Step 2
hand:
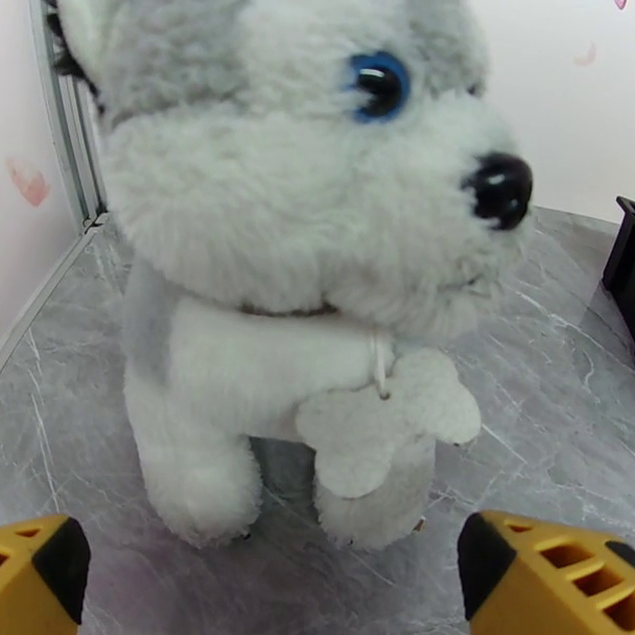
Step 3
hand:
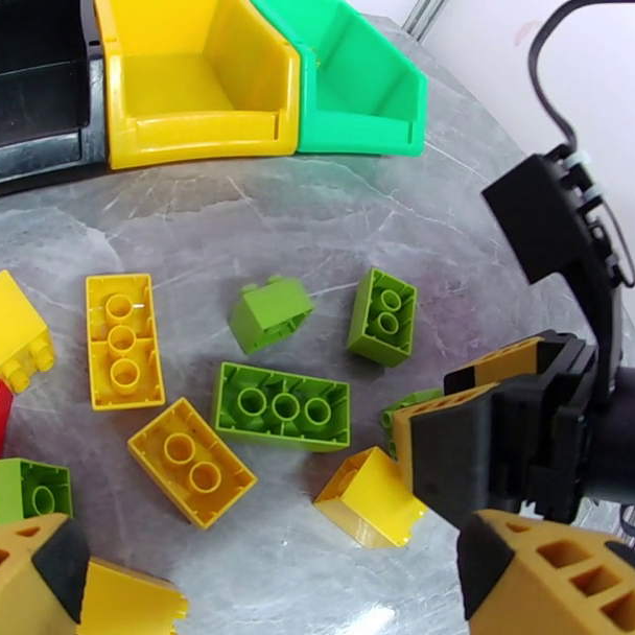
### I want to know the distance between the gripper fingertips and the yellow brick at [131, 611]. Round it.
9 centimetres.

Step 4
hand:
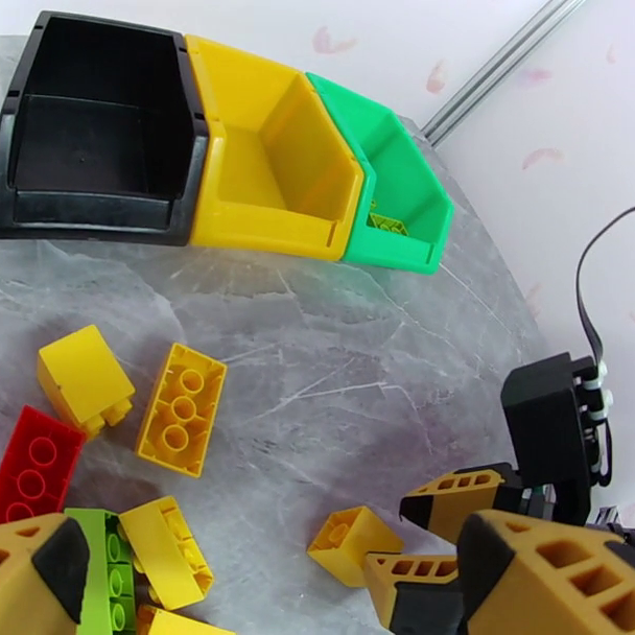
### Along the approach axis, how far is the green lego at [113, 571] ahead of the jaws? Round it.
3 centimetres.

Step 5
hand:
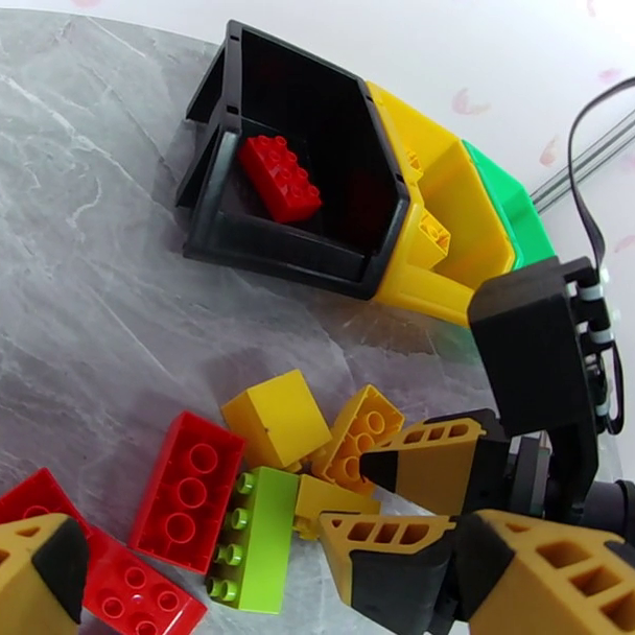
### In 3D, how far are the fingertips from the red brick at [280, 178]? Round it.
24 centimetres.

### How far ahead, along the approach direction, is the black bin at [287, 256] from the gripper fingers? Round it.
17 centimetres.

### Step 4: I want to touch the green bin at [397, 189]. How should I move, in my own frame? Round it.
Right: 12 centimetres, up: 2 centimetres, forward: 37 centimetres.

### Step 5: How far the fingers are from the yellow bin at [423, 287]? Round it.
22 centimetres.

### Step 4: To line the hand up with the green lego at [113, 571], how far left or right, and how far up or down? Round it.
Left: 7 centimetres, down: 8 centimetres.

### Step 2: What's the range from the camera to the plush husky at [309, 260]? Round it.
9 centimetres.

